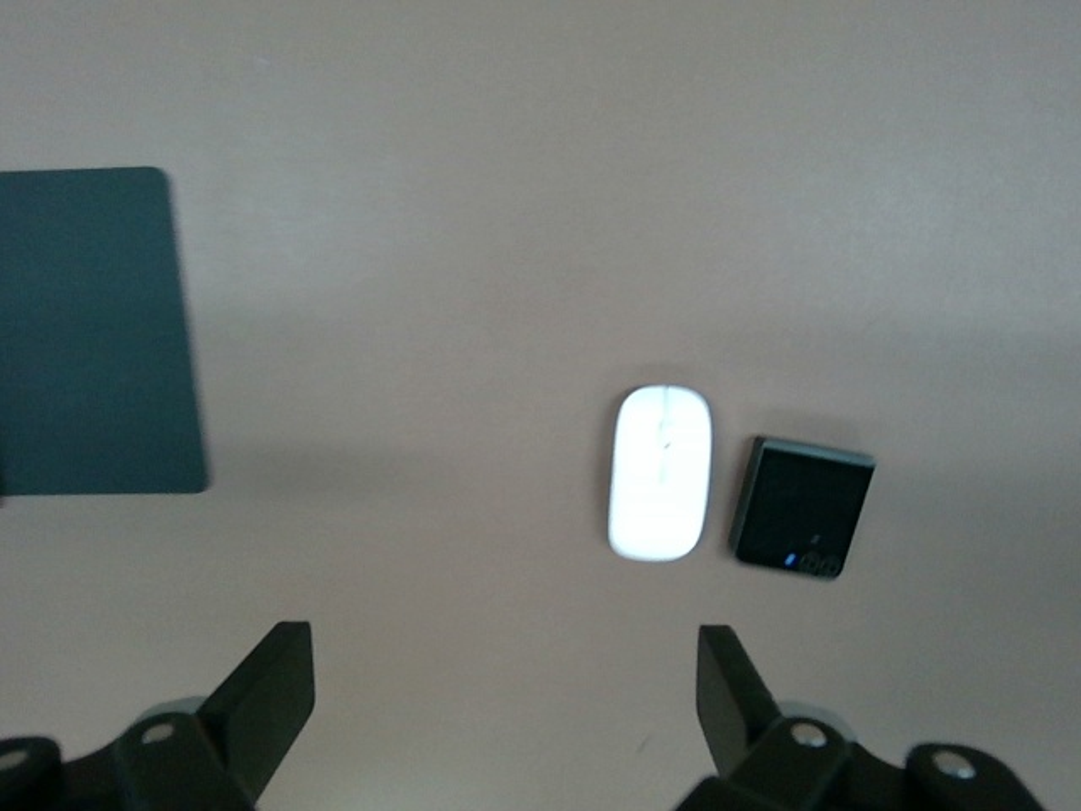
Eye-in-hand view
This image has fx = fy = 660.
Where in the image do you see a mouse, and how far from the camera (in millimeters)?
x=657, y=470, 396 mm
